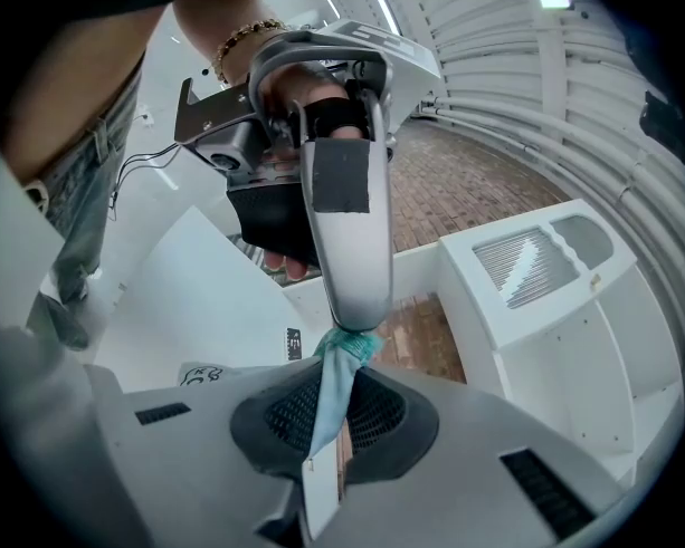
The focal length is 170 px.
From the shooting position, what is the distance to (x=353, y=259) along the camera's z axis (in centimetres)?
7.5

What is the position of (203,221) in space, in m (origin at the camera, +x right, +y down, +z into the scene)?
(-0.326, -0.124, 0.321)

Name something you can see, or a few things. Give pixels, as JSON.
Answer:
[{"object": "zipper pouch", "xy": [329, 416]}]

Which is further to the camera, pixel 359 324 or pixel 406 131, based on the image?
pixel 406 131

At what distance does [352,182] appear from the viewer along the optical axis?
0.217ft

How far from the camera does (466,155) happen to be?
1.132 meters

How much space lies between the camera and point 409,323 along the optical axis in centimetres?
61.3

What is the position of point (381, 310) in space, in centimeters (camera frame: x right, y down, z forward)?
(1.9, 1.8, 8.1)

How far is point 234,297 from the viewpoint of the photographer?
0.360 meters

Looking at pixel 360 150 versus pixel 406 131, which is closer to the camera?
pixel 360 150

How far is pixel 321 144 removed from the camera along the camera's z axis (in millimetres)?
61

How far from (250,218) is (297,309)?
52.6 cm

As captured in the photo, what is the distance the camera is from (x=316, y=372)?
0.243 feet

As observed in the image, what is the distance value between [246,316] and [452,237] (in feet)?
1.844

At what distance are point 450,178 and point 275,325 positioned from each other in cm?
144.0

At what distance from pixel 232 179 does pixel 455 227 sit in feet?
3.200

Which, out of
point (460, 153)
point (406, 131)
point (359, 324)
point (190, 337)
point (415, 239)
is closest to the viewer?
point (359, 324)

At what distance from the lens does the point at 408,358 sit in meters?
0.541
